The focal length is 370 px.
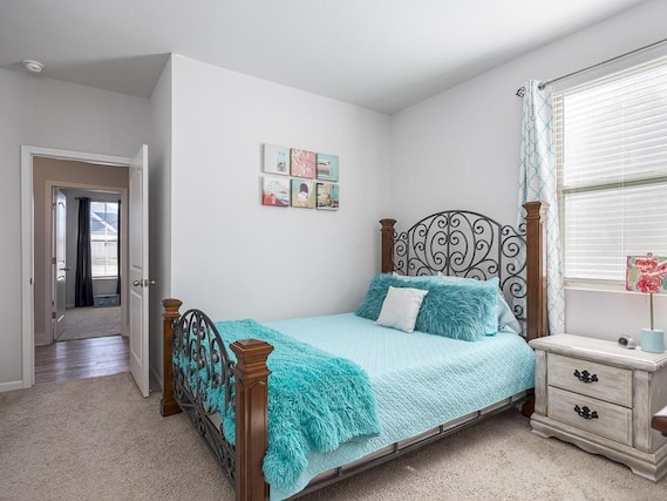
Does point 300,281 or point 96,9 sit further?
point 300,281

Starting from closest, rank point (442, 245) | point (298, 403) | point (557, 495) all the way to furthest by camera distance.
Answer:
point (298, 403) < point (557, 495) < point (442, 245)

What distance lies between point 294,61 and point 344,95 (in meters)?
0.77

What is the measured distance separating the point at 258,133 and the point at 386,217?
166 cm

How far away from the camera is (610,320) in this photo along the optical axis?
8.10ft

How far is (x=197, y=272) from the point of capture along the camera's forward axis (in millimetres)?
2914

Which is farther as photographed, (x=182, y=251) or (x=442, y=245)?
(x=442, y=245)

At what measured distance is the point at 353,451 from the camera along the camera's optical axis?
1.65 meters

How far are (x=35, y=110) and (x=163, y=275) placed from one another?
6.10 ft

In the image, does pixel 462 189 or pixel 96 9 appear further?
pixel 462 189

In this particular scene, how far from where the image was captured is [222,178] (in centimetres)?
303

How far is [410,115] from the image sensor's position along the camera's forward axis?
12.7 feet

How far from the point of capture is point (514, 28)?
2.57 metres

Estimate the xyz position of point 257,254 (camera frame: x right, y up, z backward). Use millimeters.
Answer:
(-663, -30, -3218)

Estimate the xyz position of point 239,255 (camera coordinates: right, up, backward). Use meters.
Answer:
(-0.79, -0.04, -3.12)

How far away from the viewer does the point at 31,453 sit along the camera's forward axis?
2093 mm

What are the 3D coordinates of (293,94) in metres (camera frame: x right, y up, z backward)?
(-0.37, 1.44, -3.44)

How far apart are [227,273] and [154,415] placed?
3.77 feet

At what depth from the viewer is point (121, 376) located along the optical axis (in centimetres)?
339

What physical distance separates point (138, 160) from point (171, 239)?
775 mm

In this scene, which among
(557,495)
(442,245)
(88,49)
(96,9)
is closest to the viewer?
(557,495)

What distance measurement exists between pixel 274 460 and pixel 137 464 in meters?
1.13

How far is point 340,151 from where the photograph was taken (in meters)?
3.74
